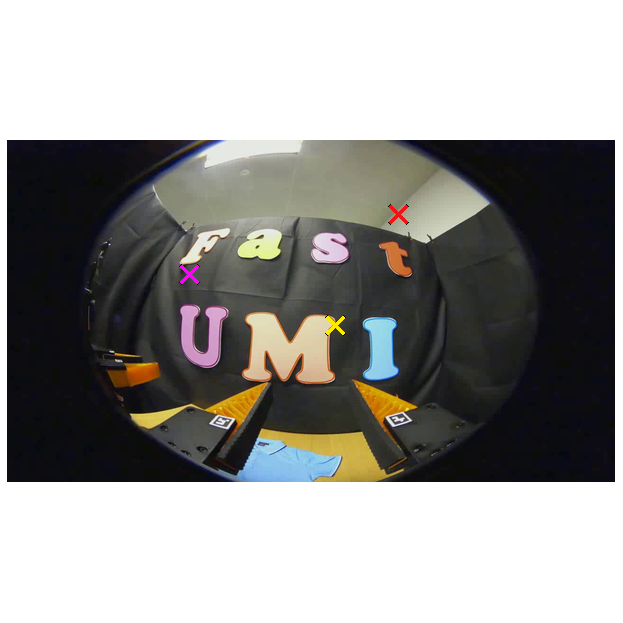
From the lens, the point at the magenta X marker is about 21.7 inches away.
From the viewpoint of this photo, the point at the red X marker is 73.5 inches away.
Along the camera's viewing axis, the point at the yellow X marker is 23.5 inches out.
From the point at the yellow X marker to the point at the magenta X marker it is 30.1 inches.
